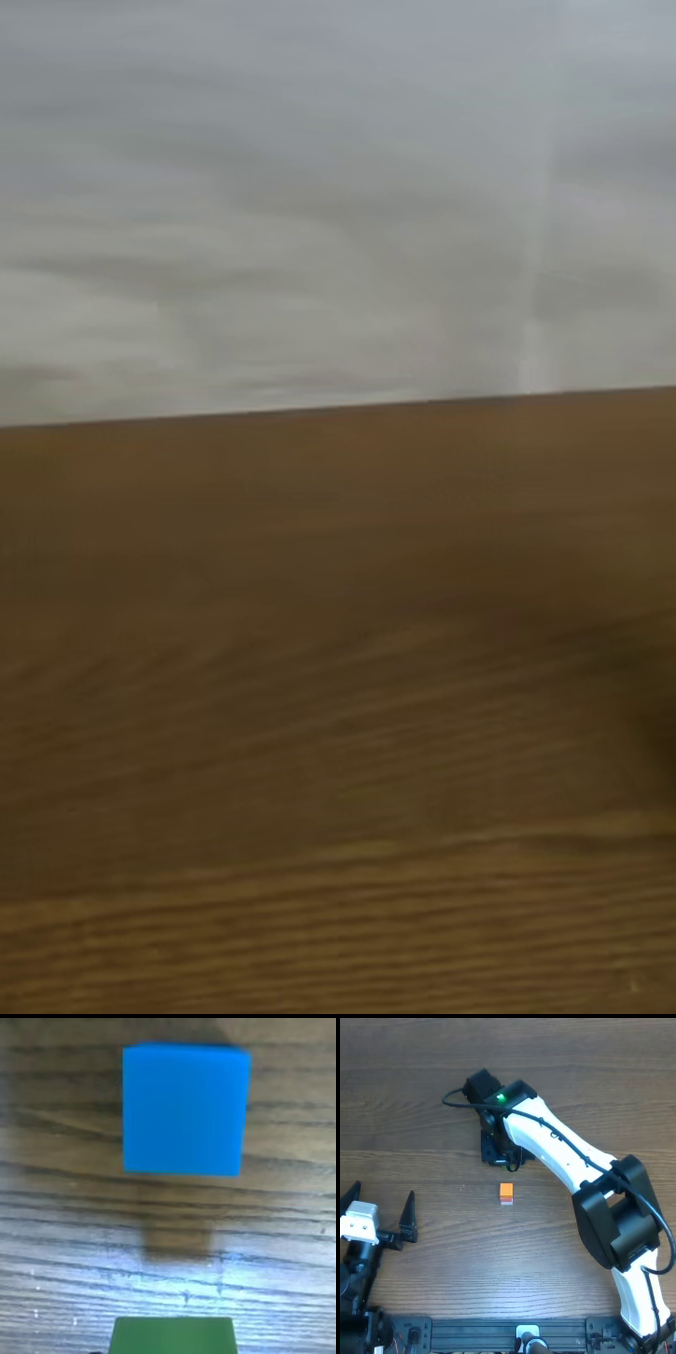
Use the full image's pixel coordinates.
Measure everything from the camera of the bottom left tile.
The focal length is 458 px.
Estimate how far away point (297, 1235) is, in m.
0.138
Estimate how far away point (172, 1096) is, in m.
0.096
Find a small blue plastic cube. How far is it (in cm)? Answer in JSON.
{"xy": [182, 1107], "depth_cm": 9.7}
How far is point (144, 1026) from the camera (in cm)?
11.4
